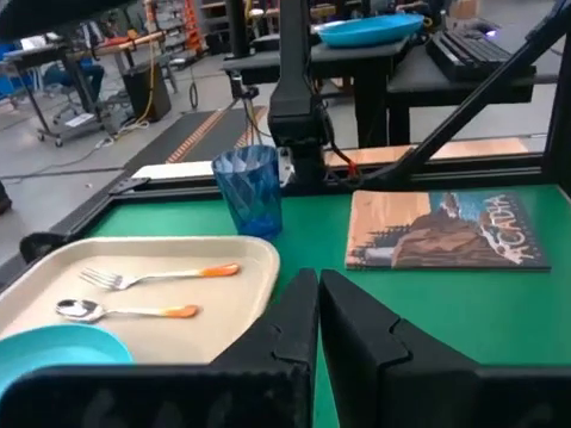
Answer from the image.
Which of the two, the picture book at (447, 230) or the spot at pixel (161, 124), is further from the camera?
The spot at pixel (161, 124).
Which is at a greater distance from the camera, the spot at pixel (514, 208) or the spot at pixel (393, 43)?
The spot at pixel (393, 43).
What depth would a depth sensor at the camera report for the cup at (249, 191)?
~50.0cm.
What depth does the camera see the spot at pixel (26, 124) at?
~501.4cm.
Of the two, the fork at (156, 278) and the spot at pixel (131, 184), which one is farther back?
The spot at pixel (131, 184).
